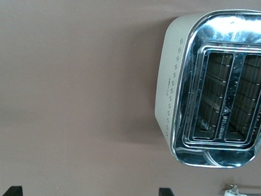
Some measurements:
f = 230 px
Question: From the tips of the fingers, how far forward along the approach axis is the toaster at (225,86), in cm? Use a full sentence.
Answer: The along-axis distance from the fingertips to the toaster at (225,86) works out to 18.8 cm.

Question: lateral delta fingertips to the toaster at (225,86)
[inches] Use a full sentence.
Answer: In the left-right direction, the toaster at (225,86) is displaced from the claw by 7.5 in right.

